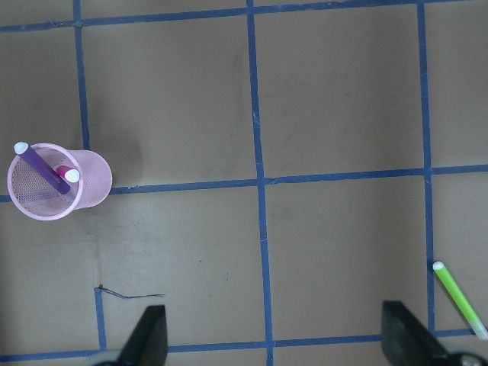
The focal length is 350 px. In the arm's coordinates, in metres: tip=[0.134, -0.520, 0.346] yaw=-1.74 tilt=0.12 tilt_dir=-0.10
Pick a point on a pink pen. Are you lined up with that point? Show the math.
Pink pen: pixel (69, 173)
Spot straight below the gripper: (257, 224)
Error right in the picture ≈ -0.213 m
Error up in the picture ≈ 0.074 m
Picture right, in the arm's axes = (cos(yaw), sin(yaw)) = (cos(-1.74), sin(-1.74)) = (-0.168, -0.986)
Picture up, in the arm's axes = (-sin(yaw), cos(yaw)) = (0.986, -0.168)
Move = error right × picture right + error up × picture up = -0.213 × (-0.168, -0.986) + 0.074 × (0.986, -0.168) = (0.109, 0.198) m
Goal = tip + move = (0.134, -0.520) + (0.109, 0.198) = (0.243, -0.322) m
Length of the move = √(0.109² + 0.198²) = 0.226 m
Lined up (within 0.02 m)? 0.226 ≥ 0.02, so no
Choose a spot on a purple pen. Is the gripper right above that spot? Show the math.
Purple pen: pixel (23, 149)
Spot straight below the gripper: (257, 224)
Error right in the picture ≈ -0.242 m
Error up in the picture ≈ 0.100 m
Picture right, in the arm's axes = (cos(yaw), sin(yaw)) = (cos(-1.74), sin(-1.74)) = (-0.168, -0.986)
Picture up, in the arm's axes = (-sin(yaw), cos(yaw)) = (0.986, -0.168)
Move = error right × picture right + error up × picture up = -0.242 × (-0.168, -0.986) + 0.100 × (0.986, -0.168) = (0.139, 0.222) m
Goal = tip + move = (0.134, -0.520) + (0.139, 0.222) = (0.273, -0.298) m
Length of the move = √(0.139² + 0.222²) = 0.262 m
Lined up (within 0.02 m)? 0.262 ≥ 0.02, so no
